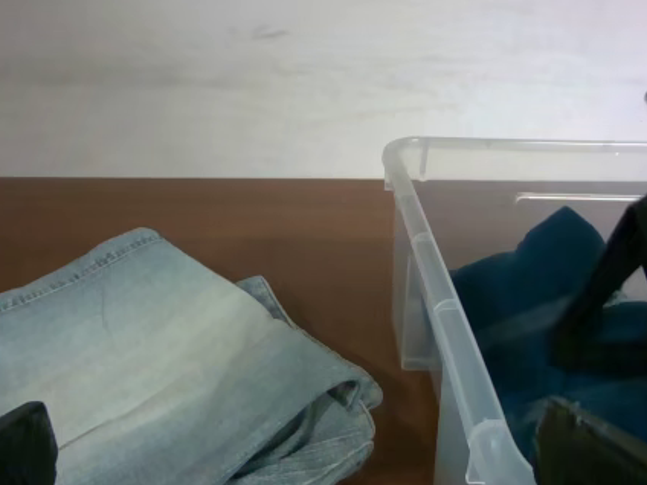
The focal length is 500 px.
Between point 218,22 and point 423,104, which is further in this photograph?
point 423,104

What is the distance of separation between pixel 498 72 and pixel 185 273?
42.5 centimetres

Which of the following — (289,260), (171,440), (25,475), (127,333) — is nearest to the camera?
(25,475)

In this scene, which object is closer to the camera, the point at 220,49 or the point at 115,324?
the point at 115,324

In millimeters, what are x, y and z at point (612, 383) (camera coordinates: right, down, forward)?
(136, 67, 238)

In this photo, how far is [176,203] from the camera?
54.7 cm

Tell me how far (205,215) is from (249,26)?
0.21 m

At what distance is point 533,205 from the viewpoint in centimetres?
36.5

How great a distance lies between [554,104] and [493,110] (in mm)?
71

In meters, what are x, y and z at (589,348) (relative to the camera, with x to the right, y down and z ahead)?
(0.124, 0.050, 0.235)

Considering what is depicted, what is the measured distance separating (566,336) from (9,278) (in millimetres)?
427

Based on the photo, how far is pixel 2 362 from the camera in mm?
283

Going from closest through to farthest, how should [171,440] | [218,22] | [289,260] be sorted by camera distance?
[171,440], [289,260], [218,22]

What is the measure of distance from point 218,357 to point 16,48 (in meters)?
0.46

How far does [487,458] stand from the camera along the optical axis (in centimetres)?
14.6

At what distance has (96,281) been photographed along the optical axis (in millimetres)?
334

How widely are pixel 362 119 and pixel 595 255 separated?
0.34 m

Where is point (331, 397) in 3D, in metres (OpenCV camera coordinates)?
(0.004, 0.078, 0.249)

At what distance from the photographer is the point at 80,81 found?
549 mm

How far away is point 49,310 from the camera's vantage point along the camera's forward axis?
31.4cm

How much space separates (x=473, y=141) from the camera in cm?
34.4

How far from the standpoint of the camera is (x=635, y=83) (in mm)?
580

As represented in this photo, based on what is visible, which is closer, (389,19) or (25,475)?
(25,475)
